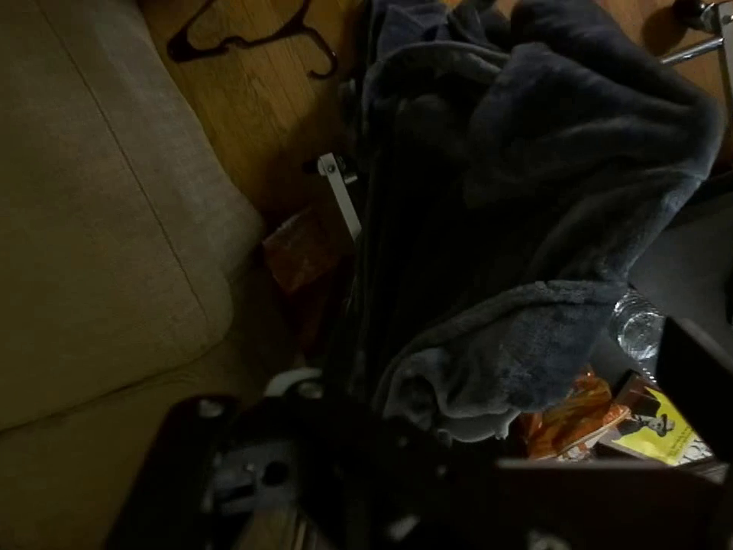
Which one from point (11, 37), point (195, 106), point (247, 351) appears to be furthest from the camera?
point (195, 106)

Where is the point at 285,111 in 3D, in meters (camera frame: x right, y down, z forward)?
(-0.151, -0.307, 1.062)

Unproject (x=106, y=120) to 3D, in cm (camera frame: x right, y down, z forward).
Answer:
(-30.3, -18.1, 68.0)

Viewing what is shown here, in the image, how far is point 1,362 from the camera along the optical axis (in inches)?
29.06

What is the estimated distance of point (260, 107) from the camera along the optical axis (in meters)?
1.062

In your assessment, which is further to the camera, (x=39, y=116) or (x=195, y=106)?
(x=195, y=106)

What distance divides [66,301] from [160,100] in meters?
0.366

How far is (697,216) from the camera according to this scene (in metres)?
0.638

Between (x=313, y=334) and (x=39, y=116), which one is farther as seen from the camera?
(x=313, y=334)

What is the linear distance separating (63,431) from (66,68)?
469mm

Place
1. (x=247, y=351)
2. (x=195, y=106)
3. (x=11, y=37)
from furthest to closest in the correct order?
(x=195, y=106) > (x=247, y=351) > (x=11, y=37)

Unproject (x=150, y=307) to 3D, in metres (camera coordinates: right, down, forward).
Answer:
(-0.271, 0.041, 0.727)

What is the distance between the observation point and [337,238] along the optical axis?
1.134 m

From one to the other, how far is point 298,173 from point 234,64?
0.223 m

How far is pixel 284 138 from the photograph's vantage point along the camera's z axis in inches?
42.47

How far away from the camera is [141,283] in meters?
0.718

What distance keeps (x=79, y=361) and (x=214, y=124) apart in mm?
523

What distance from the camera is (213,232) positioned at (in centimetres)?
89.4

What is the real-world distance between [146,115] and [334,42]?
0.386 meters

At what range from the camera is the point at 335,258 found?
3.714 feet

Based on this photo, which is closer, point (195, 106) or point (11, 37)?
point (11, 37)

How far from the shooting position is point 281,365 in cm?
98.0

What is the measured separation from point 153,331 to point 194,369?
0.078 metres
